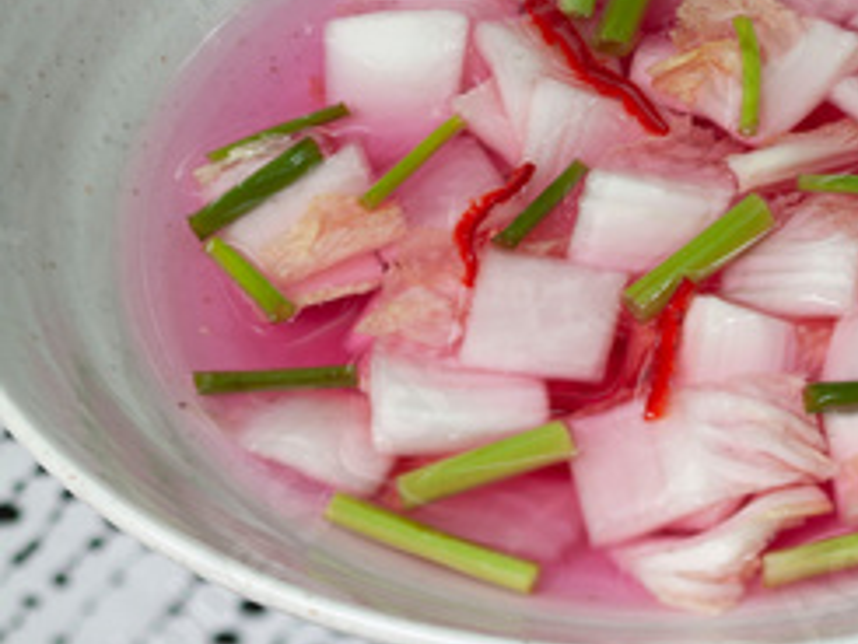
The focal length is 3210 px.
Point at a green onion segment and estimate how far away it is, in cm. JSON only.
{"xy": [432, 544], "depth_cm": 48.5}
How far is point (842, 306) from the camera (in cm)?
52.3
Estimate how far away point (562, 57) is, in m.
0.566
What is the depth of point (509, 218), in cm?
54.4
